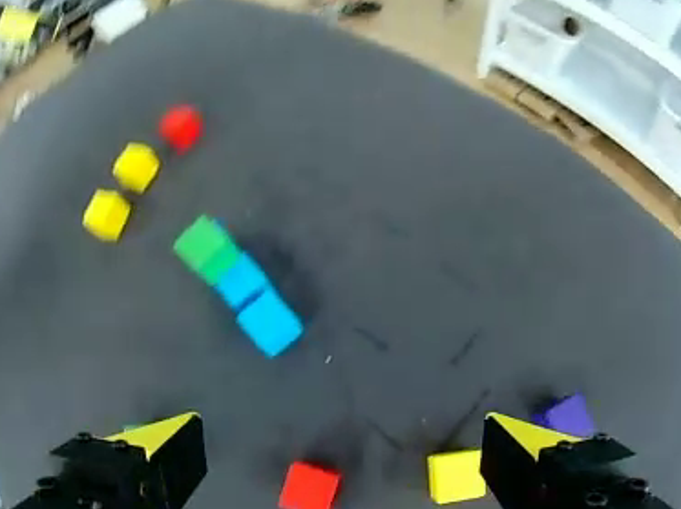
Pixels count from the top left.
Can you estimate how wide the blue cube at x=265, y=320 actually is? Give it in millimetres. 37
